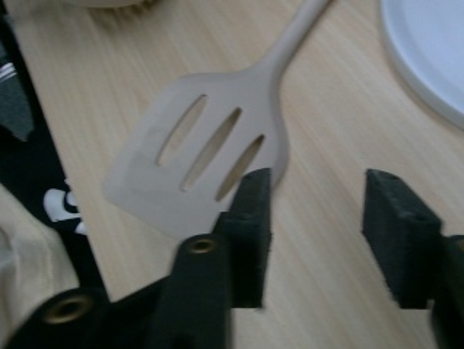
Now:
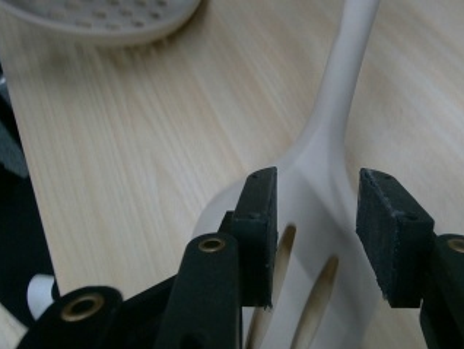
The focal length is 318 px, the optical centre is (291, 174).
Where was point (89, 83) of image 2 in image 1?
[86, 42]
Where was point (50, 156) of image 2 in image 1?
[58, 95]
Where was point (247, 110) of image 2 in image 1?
[204, 55]
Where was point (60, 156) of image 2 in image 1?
[66, 95]
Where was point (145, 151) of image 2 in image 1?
[130, 87]
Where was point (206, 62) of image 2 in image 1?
[174, 22]
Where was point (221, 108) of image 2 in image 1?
[185, 55]
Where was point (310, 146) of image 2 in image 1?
[244, 73]
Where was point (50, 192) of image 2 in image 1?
[60, 120]
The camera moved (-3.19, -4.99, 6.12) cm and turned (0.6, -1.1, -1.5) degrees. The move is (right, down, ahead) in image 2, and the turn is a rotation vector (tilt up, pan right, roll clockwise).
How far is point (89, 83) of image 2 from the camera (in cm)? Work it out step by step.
Same point in image 1: (86, 42)
Lens distortion: small
Without the rotation = (86, 42) rotated by (-0.6, 1.1, 1.5) degrees = (99, 42)
Disparity in y = 42 - 83 = -41 px
Pixels from centre = 42 - 174 = -132 px
Depth = (focal length · move down - pixels from centre · move ahead) / disparity = (318 · (-4.99) - (-132) · 6.12) / (-41) = (-1586.82 - (-807.84)) / (-41) = -778.98 / (-41) = 19.0 cm
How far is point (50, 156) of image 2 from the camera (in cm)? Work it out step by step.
Same point in image 1: (58, 95)
Lens distortion: small
Without the rotation = (58, 95) rotated by (-0.6, 1.1, 1.5) degrees = (70, 94)
Disparity in y = 94 - 156 = -62 px
Pixels from centre = 94 - 174 = -80 px
Depth = (focal length · move down - pixels from centre · move ahead) / disparity = (318 · (-4.99) - (-80) · 6.12) / (-62) = (-1586.82 - (-489.6)) / (-62) = -1097.22 / (-62) = 17.7 cm
